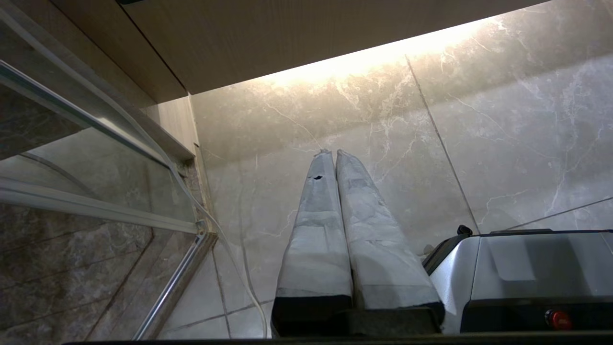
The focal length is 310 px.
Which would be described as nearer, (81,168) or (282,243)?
(81,168)

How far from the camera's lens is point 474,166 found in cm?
73.6

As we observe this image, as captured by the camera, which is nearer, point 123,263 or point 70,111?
point 70,111

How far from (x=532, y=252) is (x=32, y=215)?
0.955 m

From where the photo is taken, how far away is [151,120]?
1.622 feet

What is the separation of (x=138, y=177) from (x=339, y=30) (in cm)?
39.2

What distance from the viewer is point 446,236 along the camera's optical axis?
0.700 m

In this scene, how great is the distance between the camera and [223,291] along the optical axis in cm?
66.7

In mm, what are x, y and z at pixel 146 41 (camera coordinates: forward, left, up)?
(408, 214, 184)

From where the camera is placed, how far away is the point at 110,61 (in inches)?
16.30

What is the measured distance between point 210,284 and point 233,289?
0.165 ft

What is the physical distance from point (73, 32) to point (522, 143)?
883mm

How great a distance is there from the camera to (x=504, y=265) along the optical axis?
17.59 inches

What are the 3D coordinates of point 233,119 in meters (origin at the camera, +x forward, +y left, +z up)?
(0.774, 0.185, 0.152)

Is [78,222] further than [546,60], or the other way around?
[546,60]

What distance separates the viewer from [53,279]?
2.106ft

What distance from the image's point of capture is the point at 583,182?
2.369ft

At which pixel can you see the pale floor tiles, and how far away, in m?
(479, 120), 0.764 m
